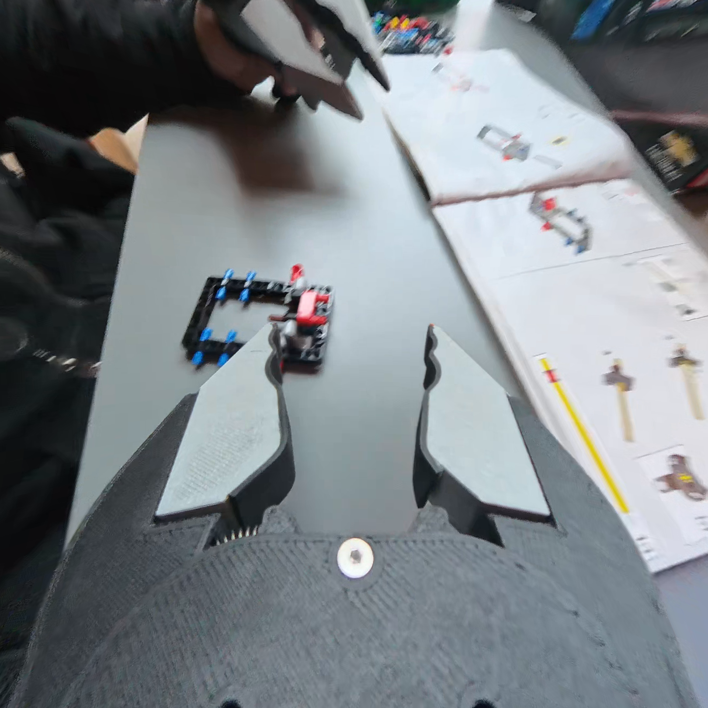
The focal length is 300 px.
Range to the surface at column 236, row 84?
By my estimate, the surface at column 236, row 84 is 29.0cm from the camera.
Less than 10cm between the lens and the surface at column 534, row 378? Return a boolean.
False
How much farther from the camera is the surface at column 320, row 61 than the surface at column 677, row 625?
The difference in camera distance, the surface at column 320, row 61 minus the surface at column 677, row 625, is 7.0cm.
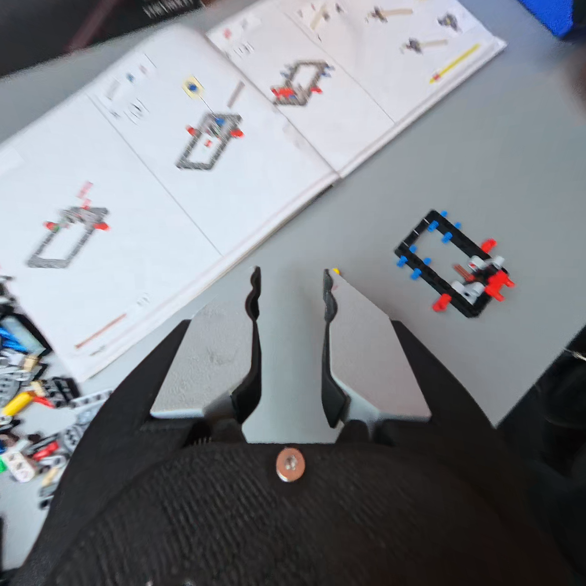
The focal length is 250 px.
Range to the surface at column 315, row 195?
By my estimate, the surface at column 315, row 195 is 21.2cm from the camera.
Less than 14cm between the lens and the surface at column 390, row 273? Return a boolean.
False
How much farther from the camera is the surface at column 393, row 31 than the surface at column 46, row 409?
The difference in camera distance, the surface at column 393, row 31 minus the surface at column 46, row 409, is 8.9cm.
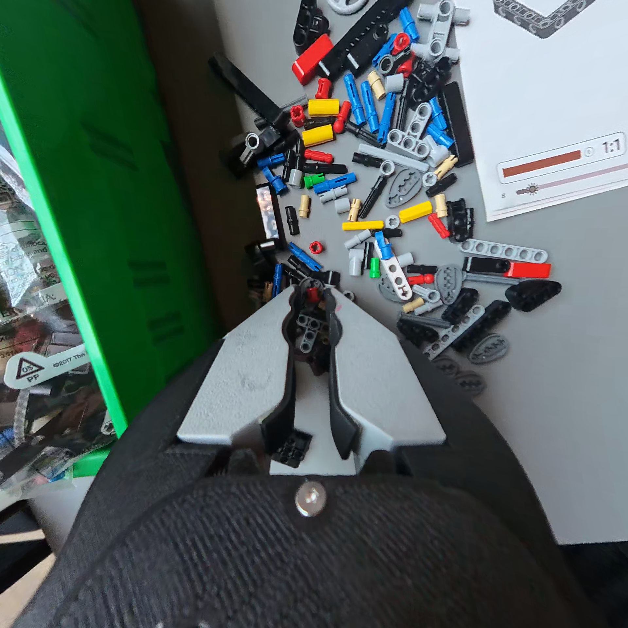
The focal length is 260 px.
Range to the surface at column 185, row 190?
By my estimate, the surface at column 185, row 190 is 15.7cm from the camera.
Less than 7cm between the lens and the surface at column 577, row 224? Return a boolean.
False
How much farther from the camera is the surface at column 604, row 603 than the surface at column 246, row 46?
The difference in camera distance, the surface at column 604, row 603 minus the surface at column 246, row 46, is 12.8cm.
